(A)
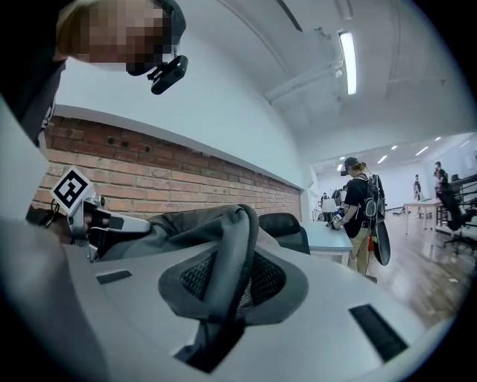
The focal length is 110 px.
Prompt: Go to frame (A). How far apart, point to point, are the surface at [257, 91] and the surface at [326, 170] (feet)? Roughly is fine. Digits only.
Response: 12

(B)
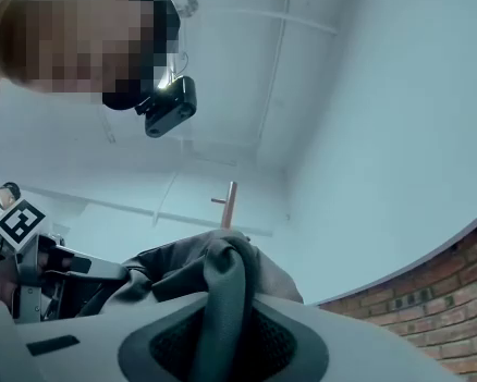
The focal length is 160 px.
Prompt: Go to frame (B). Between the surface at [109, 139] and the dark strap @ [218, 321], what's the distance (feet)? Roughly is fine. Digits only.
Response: 11

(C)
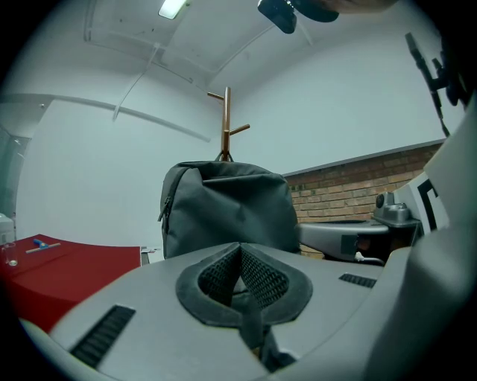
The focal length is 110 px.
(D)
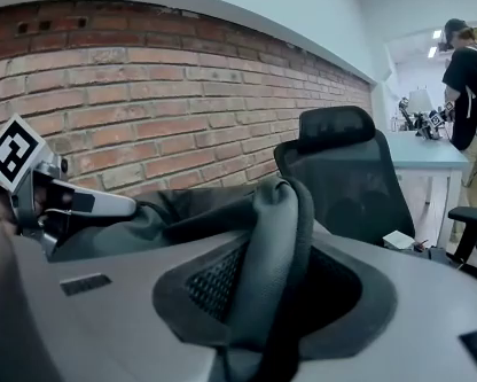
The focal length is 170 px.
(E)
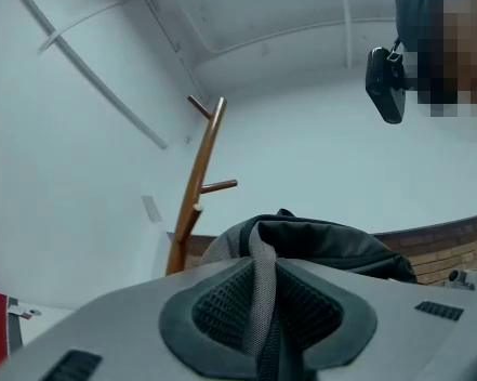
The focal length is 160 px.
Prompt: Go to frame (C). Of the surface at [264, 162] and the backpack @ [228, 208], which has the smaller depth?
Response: backpack @ [228, 208]

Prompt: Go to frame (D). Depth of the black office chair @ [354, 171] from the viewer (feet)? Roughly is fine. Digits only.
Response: 2

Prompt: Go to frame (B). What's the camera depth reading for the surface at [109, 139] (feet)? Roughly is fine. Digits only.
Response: 8

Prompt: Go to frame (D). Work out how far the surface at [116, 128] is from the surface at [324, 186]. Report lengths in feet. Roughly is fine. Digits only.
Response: 2

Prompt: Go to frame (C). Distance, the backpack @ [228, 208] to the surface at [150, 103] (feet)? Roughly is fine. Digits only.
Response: 5

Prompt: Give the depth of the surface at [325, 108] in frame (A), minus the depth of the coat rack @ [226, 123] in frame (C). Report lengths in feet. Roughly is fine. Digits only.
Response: 5

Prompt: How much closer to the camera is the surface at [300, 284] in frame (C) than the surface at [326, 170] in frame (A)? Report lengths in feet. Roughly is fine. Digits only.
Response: 11

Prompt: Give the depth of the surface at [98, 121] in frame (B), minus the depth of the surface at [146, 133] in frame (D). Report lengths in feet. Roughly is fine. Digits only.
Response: 6

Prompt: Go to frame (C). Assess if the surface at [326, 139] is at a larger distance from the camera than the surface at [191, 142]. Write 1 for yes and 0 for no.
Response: 0

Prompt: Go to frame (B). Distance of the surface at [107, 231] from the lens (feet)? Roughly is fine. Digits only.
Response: 5

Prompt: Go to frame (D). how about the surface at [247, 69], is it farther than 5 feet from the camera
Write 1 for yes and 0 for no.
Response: 0

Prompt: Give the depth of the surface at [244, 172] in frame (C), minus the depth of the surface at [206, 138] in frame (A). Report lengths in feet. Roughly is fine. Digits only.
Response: -1

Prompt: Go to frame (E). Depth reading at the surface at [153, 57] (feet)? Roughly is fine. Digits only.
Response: 4

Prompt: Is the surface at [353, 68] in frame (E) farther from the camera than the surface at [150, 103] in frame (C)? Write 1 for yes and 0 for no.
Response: 1

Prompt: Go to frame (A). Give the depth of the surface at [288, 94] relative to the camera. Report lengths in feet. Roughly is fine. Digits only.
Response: 5

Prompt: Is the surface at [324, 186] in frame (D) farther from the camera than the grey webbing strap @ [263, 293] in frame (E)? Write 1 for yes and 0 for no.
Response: 1

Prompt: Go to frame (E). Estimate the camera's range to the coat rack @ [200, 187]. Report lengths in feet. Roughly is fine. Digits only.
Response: 1

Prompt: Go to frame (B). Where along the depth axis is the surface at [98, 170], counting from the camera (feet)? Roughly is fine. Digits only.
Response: 6

